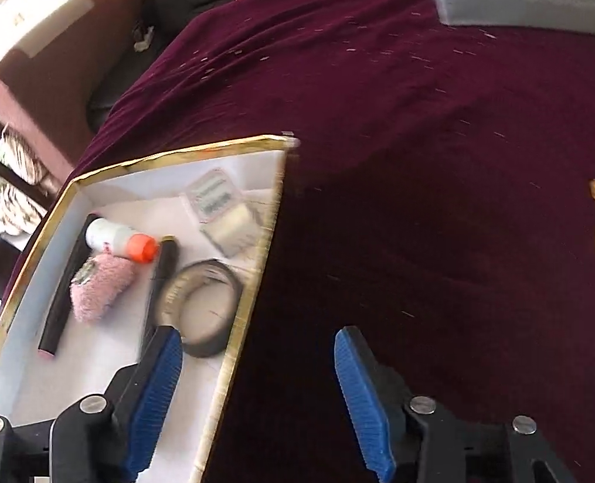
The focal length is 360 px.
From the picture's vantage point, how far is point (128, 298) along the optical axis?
0.243 meters

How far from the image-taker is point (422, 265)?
0.625 feet

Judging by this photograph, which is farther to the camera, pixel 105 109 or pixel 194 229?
pixel 105 109

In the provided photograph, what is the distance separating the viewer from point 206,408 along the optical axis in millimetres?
180

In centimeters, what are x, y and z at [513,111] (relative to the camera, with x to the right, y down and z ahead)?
(16.6, -9.7, 22.5)

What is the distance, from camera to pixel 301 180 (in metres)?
0.253

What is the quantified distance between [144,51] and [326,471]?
1.556m

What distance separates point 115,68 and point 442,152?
145.6 cm

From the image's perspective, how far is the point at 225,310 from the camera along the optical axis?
21.2cm

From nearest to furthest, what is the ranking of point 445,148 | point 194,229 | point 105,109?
point 445,148 → point 194,229 → point 105,109

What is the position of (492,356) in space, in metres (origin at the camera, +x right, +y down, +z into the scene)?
(0.097, 0.055, 0.152)

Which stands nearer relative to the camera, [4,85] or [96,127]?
[4,85]

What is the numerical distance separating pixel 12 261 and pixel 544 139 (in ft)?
2.715

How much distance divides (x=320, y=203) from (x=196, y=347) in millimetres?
120

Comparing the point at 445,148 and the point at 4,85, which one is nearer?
the point at 445,148

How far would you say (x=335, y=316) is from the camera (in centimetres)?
19.1

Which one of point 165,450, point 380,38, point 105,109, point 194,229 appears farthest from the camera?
point 105,109

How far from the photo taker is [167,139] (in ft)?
1.135

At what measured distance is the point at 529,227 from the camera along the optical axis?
179 millimetres

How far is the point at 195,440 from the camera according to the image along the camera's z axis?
17.1 centimetres

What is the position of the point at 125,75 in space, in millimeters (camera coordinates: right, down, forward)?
(-651, -655, 1187)

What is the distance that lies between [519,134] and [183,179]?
25.5cm

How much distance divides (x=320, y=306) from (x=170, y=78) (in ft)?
1.258
